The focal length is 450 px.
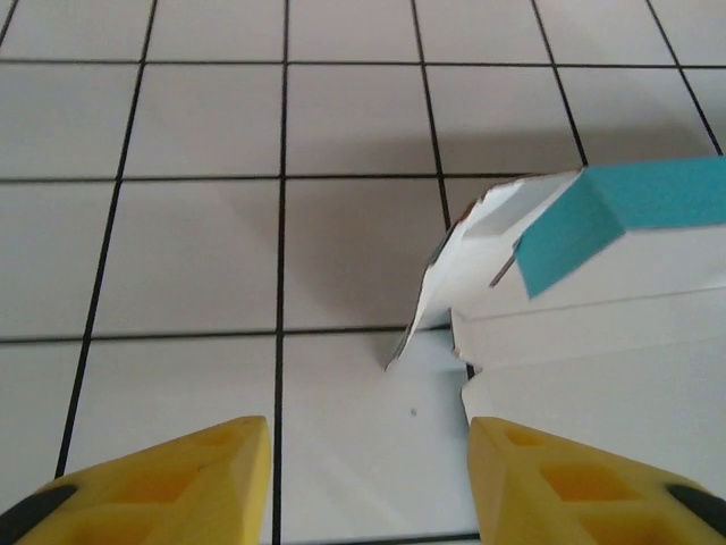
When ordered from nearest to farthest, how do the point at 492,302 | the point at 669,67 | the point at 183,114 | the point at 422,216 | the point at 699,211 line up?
the point at 699,211 → the point at 492,302 → the point at 422,216 → the point at 183,114 → the point at 669,67

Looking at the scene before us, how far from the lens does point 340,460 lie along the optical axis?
21.4 cm

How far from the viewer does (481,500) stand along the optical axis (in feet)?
0.273

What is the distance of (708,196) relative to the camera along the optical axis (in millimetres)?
126

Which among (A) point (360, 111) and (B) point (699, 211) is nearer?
(B) point (699, 211)

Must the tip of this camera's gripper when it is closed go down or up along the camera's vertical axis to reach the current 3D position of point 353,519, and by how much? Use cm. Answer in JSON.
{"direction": "down", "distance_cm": 7.7}

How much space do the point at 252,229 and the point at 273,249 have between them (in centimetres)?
1.8

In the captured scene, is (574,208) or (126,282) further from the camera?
(126,282)

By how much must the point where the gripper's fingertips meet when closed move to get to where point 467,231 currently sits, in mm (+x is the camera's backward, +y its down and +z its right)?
(-58, -49, 35)

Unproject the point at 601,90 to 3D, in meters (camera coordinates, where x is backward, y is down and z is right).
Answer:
(-0.326, -0.135, 0.177)

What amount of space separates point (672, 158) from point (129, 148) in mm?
363

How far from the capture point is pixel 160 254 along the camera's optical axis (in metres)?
0.253

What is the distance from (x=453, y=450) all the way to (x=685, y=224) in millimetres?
146

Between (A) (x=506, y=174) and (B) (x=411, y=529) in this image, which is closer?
(B) (x=411, y=529)

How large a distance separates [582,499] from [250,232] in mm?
224

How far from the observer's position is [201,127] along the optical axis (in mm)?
292

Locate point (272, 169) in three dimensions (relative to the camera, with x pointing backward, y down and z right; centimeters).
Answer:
(-28.1, -6.6, -5.5)

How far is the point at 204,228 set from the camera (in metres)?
0.261

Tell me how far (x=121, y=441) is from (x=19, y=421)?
5.0 centimetres

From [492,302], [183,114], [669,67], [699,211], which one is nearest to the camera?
[699,211]

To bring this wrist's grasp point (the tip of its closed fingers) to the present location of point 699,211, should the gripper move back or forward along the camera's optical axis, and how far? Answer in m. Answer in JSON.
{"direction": "forward", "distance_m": 0.030}

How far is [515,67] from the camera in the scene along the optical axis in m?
0.331

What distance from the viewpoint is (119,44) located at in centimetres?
31.8

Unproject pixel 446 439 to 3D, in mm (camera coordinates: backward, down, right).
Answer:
(-220, 81, 42)

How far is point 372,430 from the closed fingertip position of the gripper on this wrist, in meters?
0.134

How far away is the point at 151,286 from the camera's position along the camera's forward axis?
245 mm

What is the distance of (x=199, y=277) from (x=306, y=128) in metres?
0.122
